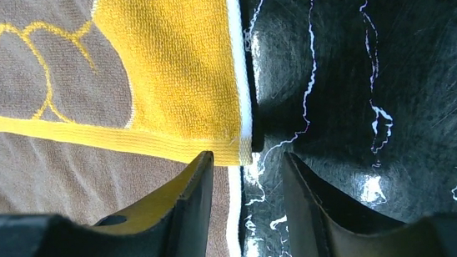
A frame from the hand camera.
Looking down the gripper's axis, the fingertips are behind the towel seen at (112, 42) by 5.2cm.
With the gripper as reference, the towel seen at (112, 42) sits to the left.
